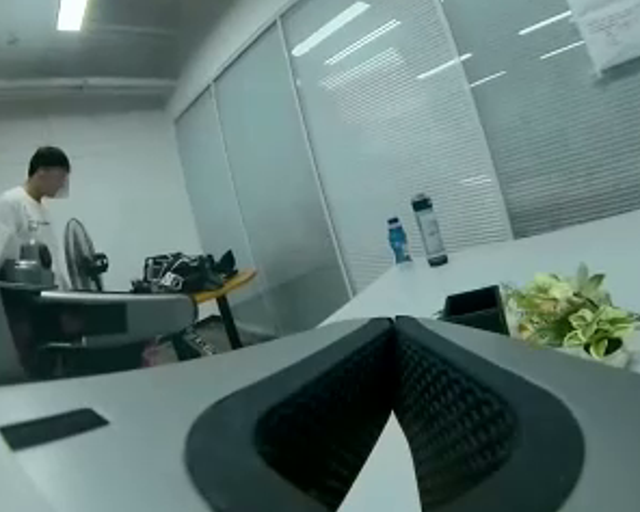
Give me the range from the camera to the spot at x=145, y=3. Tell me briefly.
About 2.72 meters.
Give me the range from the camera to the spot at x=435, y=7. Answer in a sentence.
The depth is 1.11 meters.
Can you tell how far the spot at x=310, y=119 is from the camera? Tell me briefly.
Estimated at 1.92 meters.
